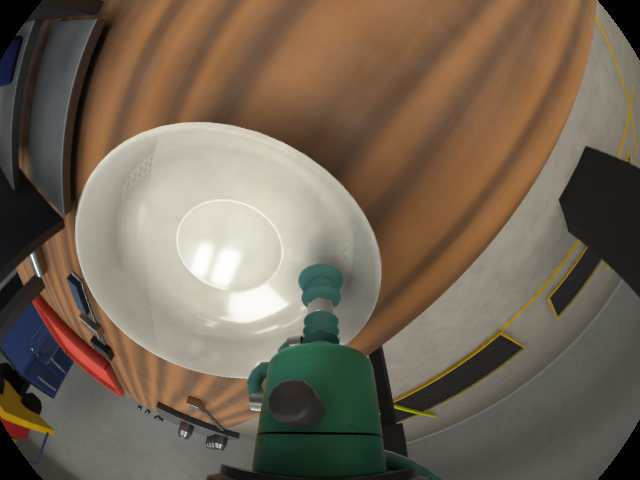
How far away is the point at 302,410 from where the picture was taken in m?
0.04

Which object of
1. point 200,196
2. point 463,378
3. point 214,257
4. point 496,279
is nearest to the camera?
point 200,196

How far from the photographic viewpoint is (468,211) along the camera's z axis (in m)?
0.13

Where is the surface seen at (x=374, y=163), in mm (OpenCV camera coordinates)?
(31, -43, 116)

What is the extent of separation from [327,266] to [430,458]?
1025.9 cm

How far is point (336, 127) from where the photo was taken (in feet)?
0.35

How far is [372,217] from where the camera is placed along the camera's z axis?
133mm

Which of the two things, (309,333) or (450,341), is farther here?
(450,341)

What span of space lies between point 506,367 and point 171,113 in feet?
14.44

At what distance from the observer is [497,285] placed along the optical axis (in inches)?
51.59

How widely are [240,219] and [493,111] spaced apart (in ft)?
0.57

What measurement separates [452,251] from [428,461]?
33.729ft

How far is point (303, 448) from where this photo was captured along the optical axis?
3.6 centimetres

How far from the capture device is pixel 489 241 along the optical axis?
14.0 cm

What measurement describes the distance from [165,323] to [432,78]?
0.23 metres

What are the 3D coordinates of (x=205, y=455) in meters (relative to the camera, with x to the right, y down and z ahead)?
(-3.055, 5.751, 3.286)

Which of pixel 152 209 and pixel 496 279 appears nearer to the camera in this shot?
pixel 152 209

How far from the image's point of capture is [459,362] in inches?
74.02

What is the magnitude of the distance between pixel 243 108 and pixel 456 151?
126 mm

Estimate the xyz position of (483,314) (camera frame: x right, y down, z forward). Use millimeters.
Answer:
(1416, 645, 1474)

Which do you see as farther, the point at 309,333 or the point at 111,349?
the point at 111,349

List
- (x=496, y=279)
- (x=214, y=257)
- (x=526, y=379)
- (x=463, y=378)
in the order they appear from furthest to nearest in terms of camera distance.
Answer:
(x=526, y=379)
(x=463, y=378)
(x=496, y=279)
(x=214, y=257)

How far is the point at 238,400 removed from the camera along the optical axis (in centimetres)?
30.8
